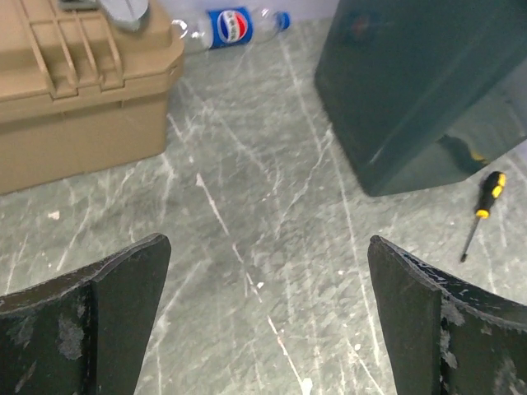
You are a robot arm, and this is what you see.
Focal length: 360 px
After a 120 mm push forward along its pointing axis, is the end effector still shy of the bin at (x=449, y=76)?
Yes
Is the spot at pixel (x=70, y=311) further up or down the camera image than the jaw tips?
Down
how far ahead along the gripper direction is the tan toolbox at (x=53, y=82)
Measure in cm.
17.4
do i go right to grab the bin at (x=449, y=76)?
Yes
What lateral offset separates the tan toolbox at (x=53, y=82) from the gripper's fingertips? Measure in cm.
left: 18.3
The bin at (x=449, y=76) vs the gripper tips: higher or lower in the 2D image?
Higher
